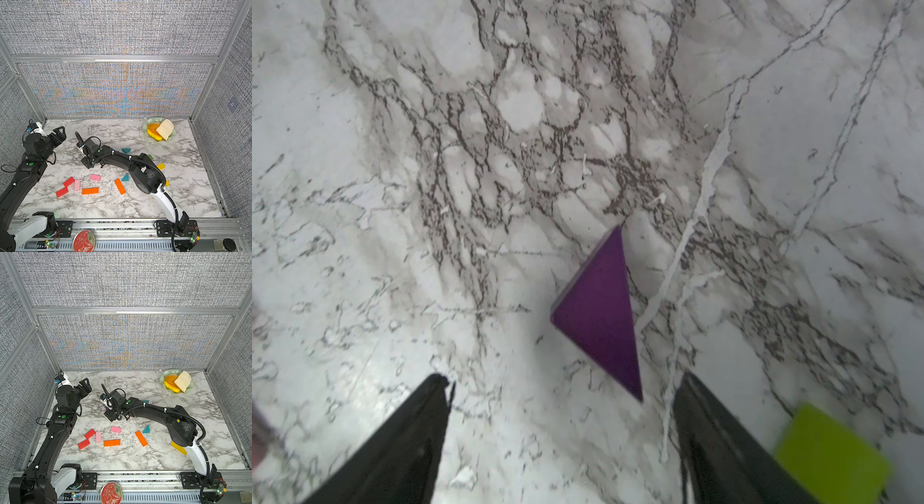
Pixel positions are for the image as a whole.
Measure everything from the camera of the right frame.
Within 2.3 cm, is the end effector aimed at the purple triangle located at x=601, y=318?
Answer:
Yes
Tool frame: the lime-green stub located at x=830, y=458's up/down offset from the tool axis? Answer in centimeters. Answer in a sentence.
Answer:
It's 4.2 cm down.
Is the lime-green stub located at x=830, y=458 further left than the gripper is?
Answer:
No
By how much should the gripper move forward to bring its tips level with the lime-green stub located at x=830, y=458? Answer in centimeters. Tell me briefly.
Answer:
Estimated 0.9 cm.
